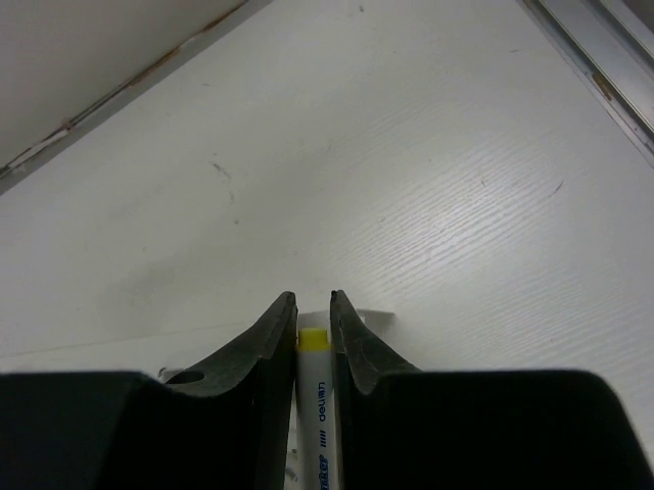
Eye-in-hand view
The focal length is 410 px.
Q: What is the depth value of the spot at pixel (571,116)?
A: 0.264 m.
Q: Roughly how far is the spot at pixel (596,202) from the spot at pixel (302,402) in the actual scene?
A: 0.233 m.
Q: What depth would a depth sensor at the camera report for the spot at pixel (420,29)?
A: 0.308 m.
